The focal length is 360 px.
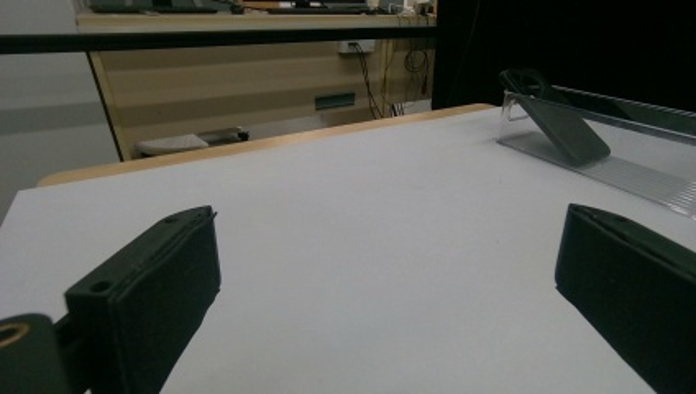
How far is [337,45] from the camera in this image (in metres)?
1.572

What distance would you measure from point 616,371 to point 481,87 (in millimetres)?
1397

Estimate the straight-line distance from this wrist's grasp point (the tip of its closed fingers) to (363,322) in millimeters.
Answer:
130

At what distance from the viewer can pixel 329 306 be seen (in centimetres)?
23.4

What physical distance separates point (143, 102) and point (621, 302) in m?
1.519

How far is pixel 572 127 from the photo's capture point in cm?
41.5

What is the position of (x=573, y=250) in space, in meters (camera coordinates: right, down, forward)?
(0.054, 0.013, 0.085)

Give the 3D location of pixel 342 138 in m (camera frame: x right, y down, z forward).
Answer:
(-0.010, -0.085, 0.519)

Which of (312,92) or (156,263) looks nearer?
(156,263)

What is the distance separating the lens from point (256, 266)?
26.8 cm

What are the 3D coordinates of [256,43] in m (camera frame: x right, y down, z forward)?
(-0.286, -0.477, 1.101)

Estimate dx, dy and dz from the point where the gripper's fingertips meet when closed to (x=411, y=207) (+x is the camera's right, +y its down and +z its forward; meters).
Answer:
(0.051, 0.003, 0.234)

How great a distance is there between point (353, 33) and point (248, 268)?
115.4 cm

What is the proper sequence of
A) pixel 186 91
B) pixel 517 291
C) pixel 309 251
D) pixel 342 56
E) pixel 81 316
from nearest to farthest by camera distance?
pixel 81 316 < pixel 517 291 < pixel 309 251 < pixel 186 91 < pixel 342 56

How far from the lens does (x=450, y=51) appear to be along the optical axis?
150.5 cm

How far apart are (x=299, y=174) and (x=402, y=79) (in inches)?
61.54

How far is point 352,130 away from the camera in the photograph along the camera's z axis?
0.615 m

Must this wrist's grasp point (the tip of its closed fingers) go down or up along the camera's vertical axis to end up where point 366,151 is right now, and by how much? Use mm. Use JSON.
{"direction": "up", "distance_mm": 68}

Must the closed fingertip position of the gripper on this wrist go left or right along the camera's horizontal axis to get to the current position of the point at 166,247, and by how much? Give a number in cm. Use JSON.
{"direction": "left", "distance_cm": 4.6}

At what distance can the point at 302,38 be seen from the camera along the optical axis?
115.8 cm

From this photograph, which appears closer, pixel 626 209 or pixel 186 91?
pixel 626 209

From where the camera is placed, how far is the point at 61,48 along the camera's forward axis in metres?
0.864

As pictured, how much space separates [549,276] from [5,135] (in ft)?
4.977

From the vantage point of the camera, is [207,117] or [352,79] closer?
[207,117]

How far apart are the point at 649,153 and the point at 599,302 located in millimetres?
378

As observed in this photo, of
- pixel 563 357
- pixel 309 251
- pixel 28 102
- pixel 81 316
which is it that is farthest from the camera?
pixel 28 102

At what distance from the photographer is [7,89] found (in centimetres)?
107.5
